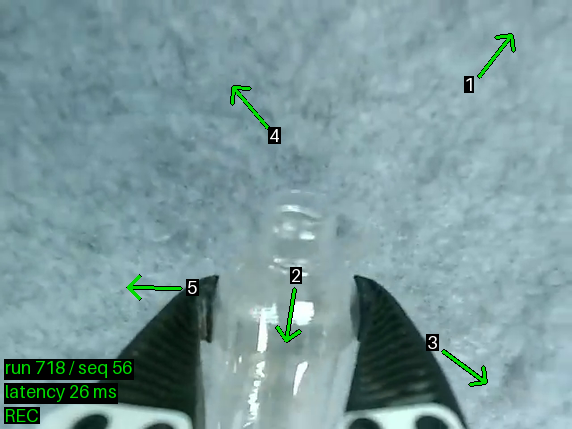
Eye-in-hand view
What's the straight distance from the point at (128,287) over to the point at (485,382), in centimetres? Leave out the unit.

13.4

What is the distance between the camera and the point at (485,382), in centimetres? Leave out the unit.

15.1

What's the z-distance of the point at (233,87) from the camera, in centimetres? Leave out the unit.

10.7

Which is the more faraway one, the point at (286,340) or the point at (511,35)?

point at (286,340)

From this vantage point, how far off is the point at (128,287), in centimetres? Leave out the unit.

13.9

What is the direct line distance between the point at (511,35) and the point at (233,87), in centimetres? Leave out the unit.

7.0

